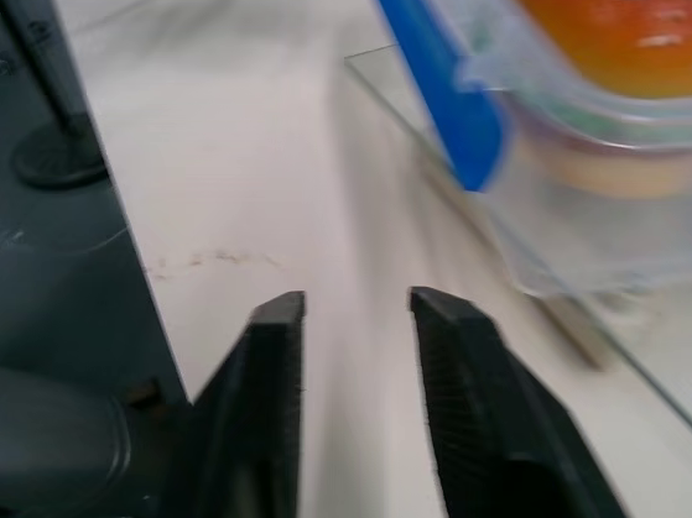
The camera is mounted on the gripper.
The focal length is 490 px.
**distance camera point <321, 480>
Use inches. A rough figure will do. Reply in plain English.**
Point <321, 480> appears at a camera distance of 6 inches.

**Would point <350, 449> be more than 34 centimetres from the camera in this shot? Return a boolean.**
false

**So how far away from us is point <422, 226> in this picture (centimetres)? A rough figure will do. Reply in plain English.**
Seen from the camera, point <422, 226> lies at a depth of 22 centimetres.

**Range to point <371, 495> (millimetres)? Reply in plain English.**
Relative to the camera, point <371, 495> sits at a depth of 141 millimetres.

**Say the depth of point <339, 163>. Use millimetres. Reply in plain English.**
Point <339, 163> appears at a camera distance of 243 millimetres.

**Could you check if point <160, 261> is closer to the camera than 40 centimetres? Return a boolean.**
true

